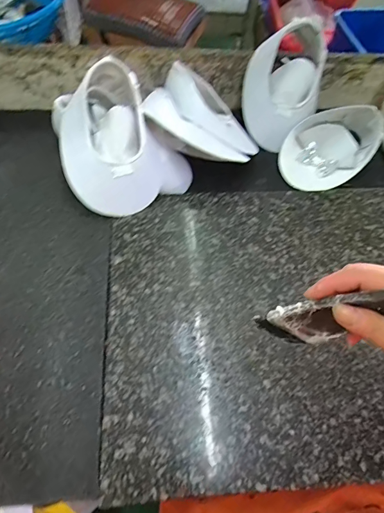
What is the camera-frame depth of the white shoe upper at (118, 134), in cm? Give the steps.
Opposite edges: (93, 65), (138, 212)
Real size parallel to the image plane ≈ 19.3 cm
Size in the image = √((138 - 93)² + (212 - 65)²) = 154 px
Focal length ≈ 370 px
Distance = focal length × real size / size in the image = 370 × 19.3 / 154 = 46.4 cm
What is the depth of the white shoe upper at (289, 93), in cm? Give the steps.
Opposite edges: (297, 18), (269, 152)
Real size parallel to the image plane ≈ 20.7 cm
Size in the image = √((297 - 269)² + (152 - 18)²) = 137 px
Distance = focal length × real size / size in the image = 370 × 20.7 / 137 = 55.9 cm
